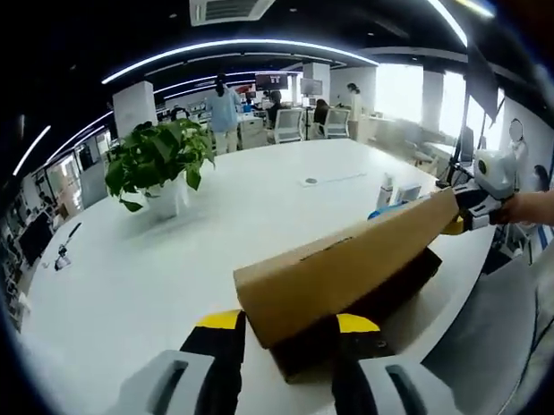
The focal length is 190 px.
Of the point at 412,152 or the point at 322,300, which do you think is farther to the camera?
the point at 412,152

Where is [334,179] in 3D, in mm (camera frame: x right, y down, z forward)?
(210, -106, 670)

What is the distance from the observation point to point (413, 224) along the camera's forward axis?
0.428 ft

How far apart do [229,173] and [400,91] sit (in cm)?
482.1

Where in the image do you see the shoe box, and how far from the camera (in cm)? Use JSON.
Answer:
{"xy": [351, 288], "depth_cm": 9.9}

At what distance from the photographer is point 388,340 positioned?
0.197 metres

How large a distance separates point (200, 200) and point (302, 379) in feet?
1.896

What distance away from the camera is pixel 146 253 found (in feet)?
1.308

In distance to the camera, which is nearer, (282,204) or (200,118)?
(282,204)

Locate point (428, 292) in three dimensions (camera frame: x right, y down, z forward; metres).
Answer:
(0.292, 0.158, 0.249)

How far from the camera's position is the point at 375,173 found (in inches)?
28.04

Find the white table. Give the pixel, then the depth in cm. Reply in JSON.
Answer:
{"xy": [174, 253], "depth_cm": 39.5}

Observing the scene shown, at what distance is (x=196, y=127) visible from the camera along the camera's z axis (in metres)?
0.526

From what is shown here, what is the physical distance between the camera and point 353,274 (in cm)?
10.2

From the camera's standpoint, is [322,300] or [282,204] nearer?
[322,300]

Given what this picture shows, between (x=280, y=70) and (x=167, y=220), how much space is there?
6.607 m

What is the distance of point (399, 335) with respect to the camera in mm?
197

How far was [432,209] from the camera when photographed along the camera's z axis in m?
0.148

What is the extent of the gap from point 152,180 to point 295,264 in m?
0.459
